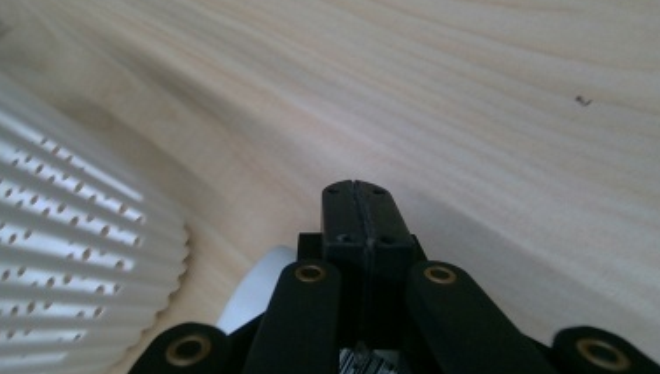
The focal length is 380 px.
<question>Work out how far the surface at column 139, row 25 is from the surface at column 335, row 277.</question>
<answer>It comes to 0.206 m.</answer>
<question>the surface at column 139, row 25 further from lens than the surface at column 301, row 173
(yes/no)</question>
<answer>yes</answer>
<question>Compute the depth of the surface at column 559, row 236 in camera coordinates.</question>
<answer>Close to 0.119 m.</answer>
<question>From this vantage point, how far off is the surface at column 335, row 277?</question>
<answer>Maybe 0.070 m.</answer>
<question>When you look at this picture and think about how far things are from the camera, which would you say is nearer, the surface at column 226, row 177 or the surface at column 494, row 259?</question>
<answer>That would be the surface at column 494, row 259.</answer>
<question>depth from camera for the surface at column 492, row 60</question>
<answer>Looks like 0.146 m.</answer>
